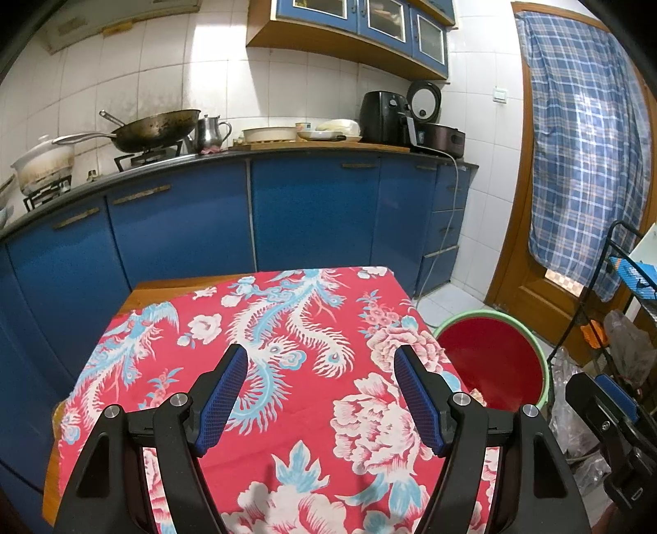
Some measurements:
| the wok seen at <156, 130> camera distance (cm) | 50.2 |
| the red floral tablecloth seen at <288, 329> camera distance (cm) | 37.5 |
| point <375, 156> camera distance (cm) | 78.6 |
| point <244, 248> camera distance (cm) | 69.2 |
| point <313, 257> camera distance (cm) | 84.1 |
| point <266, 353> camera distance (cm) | 33.0 |
